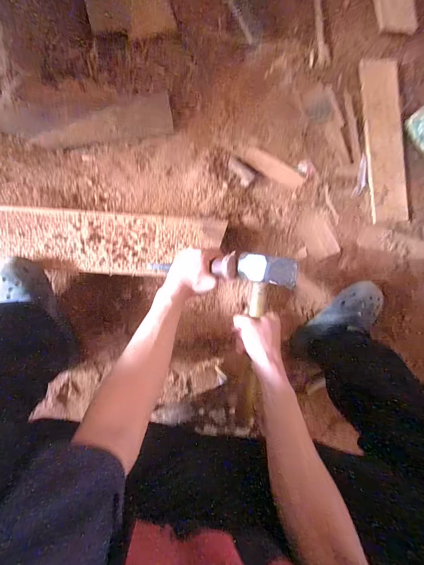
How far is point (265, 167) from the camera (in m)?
0.664
